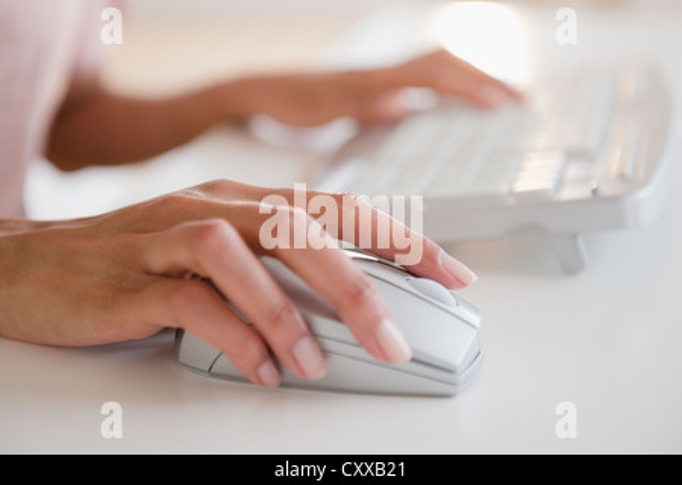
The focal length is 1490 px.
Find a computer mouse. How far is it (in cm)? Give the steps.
Pixel: (355, 366)
Opposite edges: (176, 341), (479, 335)
Span in pixels = √((479 - 176)² + (341 - 335)²) = 303 px
Actual span ≈ 12.0 cm
Depth = focal length × actual span / span in pixels = 1490 × 12.0 / 303 = 59.0 cm
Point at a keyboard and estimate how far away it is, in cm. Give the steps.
Pixel: (529, 159)
Opposite edges: (320, 184), (672, 138)
Span in pixels = √((672 - 320)² + (184 - 138)²) = 355 px
Actual span ≈ 18.4 cm
Depth = focal length × actual span / span in pixels = 1490 × 18.4 / 355 = 77.2 cm
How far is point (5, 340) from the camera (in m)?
0.643
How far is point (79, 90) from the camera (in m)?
1.113
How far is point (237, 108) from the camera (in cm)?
102.7
